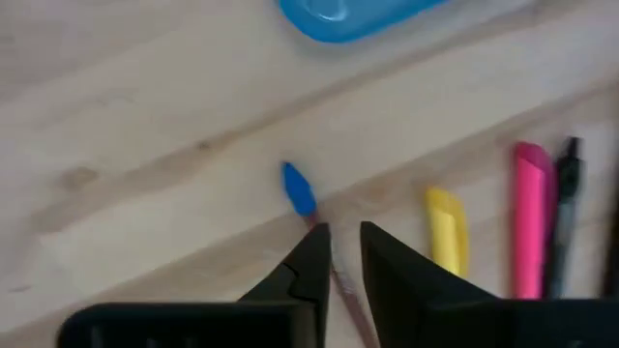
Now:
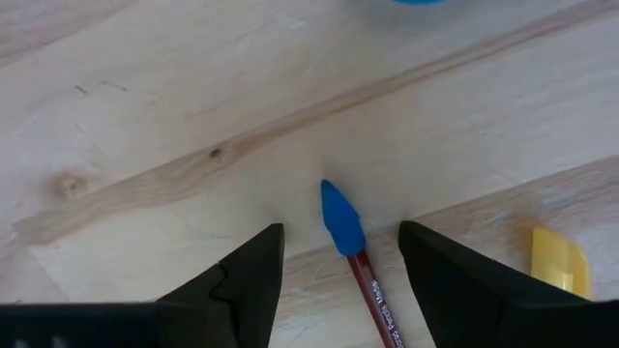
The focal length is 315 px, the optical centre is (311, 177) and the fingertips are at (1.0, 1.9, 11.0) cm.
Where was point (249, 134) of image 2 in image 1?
[229, 133]
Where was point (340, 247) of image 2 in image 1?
[299, 212]
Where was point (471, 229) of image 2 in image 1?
[388, 190]
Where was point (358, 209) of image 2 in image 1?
[309, 181]
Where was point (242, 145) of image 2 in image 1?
[225, 140]
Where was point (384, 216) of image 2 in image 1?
[328, 185]
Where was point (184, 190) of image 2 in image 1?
[180, 175]
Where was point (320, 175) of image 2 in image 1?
[280, 158]
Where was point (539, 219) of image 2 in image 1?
[430, 181]
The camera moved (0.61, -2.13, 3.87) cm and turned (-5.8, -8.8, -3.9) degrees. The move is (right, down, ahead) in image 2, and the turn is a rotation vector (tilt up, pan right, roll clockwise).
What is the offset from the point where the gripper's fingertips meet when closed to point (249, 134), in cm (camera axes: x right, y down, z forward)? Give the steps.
Match in image 1: (229, 133)
Lens distortion: small
Corrected for the turn = (229, 133) rotated by (5.8, 8.8, 3.9) degrees = (282, 98)
Shift in y = 98 − 134 = -36 px
Pixels from centre = 98 − 177 = -79 px
Depth = (focal length × move down − pixels from centre × move ahead) ÷ shift = (315 × (-2.13) − (-79) × 3.87) ÷ (-36) = (-670.95 − (-305.73)) ÷ (-36) = -365.22 ÷ (-36) = 10.1 cm
Right of the camera = (x − centre x) × depth ÷ focal length = (249 − 311) × 10.1 ÷ 315 = -2.0 cm
Down from the camera = (y − centre y) × depth ÷ focal length = (134 − 177) × 10.1 ÷ 315 = -1.4 cm
Offset = (right, down, depth) − fingertips = (-2.0, -1.4, 10.1) − (1.0, 1.9, 11.0) = (-3.0, -3.3, -0.9) cm
Between the fingers? no
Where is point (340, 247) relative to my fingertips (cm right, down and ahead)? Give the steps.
Match in image 1: (299, 212)
Lens distortion: small
Corrected for the turn = (299, 212) rotated by (5.8, 8.8, 3.9) degrees = (346, 181)
Shift in y = 181 − 247 = -66 px
Pixels from centre = 181 − 177 = 4 px
Depth = (focal length × move down − pixels from centre × move ahead) ÷ shift = (315 × (-2.13) − 4 × 3.87) ÷ (-66) = (-670.95 − 15.48) ÷ (-66) = -686.43 ÷ (-66) = 10.4 cm
Right of the camera = (x − centre x) × depth ÷ focal length = (340 − 311) × 10.4 ÷ 315 = 1.0 cm
Down from the camera = (y − centre y) × depth ÷ focal length = (247 − 177) × 10.4 ÷ 315 = 2.3 cm
Offset = (right, down, depth) − fingertips = (1.0, 2.3, 10.4) − (1.0, 1.9, 11.0) = (0.0, 0.4, -0.6) cm
Between the fingers? yes
